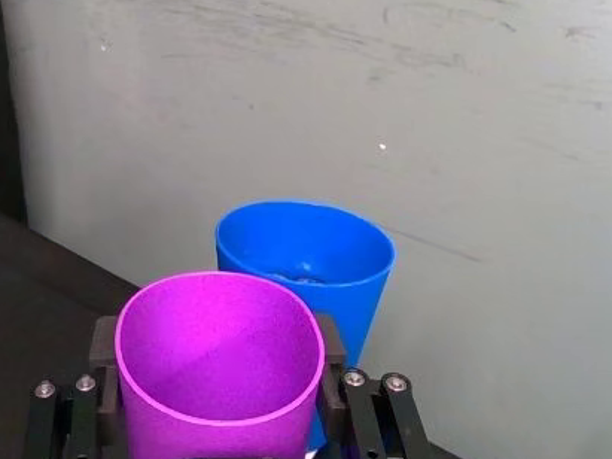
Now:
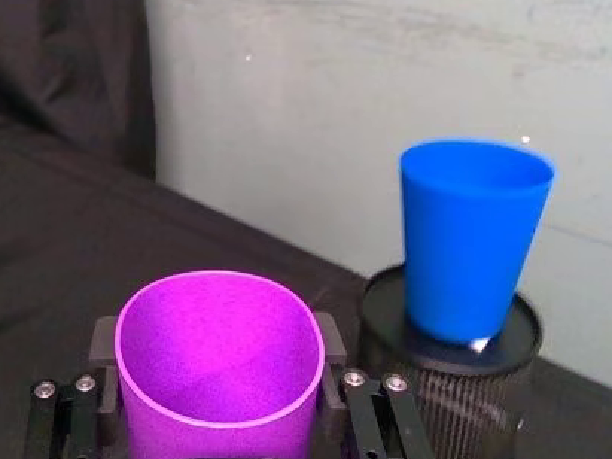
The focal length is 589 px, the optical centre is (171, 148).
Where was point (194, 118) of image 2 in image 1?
[52, 112]
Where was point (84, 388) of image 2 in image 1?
on the gripper
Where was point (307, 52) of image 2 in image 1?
[163, 45]
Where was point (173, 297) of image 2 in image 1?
moved
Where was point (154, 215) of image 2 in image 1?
out of view
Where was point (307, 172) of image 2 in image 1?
[169, 173]
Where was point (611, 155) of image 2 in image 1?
[462, 166]
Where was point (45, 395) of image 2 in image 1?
on the gripper
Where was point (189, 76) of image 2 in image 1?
[44, 66]
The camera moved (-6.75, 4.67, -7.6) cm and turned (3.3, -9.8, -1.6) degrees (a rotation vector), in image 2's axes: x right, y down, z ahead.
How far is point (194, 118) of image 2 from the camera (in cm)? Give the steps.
Match in image 1: (52, 112)
Lens distortion: small
With the camera's turn undone = (52, 112) rotated by (-3.3, 9.8, 1.6) degrees = (155, 145)
Parallax in x = 155 - 194 = -39 px
Pixels from centre = 155 - 171 = -16 px
Depth = (focal length * move right - pixels from centre * move ahead) / parallax = (589 * (-6.75) - (-16) * (-7.6)) / (-39) = (-3975.75 - 121.6) / (-39) = -4097.35 / (-39) = 105.1 cm
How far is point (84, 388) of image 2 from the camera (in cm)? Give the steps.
Match in image 1: it moves with the camera, so can't triangulate
Estimated depth ≈ 13.9 cm
